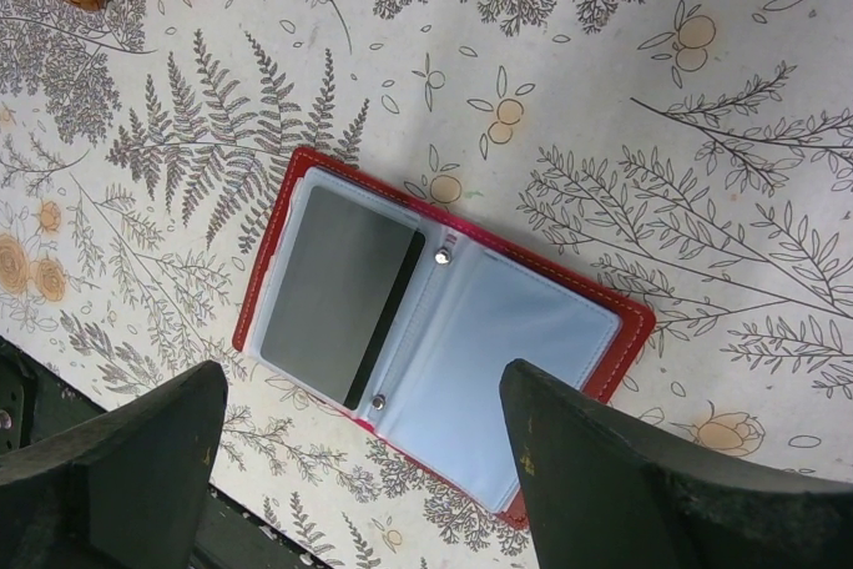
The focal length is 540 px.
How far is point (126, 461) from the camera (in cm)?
8.9
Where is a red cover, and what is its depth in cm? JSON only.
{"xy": [634, 312], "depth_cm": 18.7}
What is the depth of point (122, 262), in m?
0.301
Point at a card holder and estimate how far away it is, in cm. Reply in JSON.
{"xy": [454, 305], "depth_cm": 21.2}
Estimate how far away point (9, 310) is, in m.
0.358
